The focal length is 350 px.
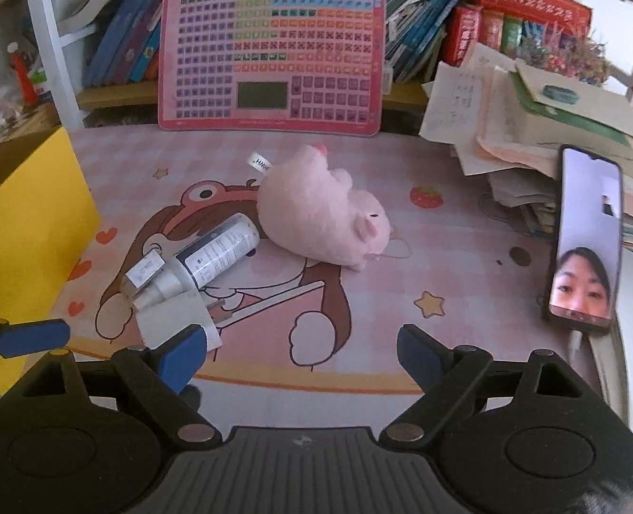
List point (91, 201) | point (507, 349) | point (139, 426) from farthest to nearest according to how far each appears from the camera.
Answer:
point (91, 201)
point (507, 349)
point (139, 426)

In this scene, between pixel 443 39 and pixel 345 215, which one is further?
pixel 443 39

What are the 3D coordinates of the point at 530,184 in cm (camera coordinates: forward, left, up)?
(29.9, -21.2, 6.9)

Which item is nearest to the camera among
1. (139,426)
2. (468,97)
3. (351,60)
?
(139,426)

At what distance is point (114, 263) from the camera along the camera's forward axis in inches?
11.62

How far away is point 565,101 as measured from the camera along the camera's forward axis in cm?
28.3

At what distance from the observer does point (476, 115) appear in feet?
1.11

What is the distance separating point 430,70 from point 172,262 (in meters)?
0.48

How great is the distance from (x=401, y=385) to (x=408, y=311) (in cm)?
6.3

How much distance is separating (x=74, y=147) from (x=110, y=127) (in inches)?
2.81

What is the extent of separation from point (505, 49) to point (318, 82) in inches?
13.48

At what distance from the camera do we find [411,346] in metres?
0.12

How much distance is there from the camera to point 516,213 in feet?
1.18

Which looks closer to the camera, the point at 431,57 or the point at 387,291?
the point at 387,291

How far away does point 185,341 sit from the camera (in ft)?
0.36

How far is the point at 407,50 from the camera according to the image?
463 millimetres

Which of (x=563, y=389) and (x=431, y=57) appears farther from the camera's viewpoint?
(x=431, y=57)

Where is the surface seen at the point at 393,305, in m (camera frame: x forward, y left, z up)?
(0.276, -0.061, -0.038)

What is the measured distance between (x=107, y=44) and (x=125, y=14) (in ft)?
0.23

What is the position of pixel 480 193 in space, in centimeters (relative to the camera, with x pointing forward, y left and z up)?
(38.1, -19.4, 7.3)

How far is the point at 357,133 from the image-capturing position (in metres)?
0.45

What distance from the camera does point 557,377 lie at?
0.07 m

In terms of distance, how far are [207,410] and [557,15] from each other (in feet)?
2.27
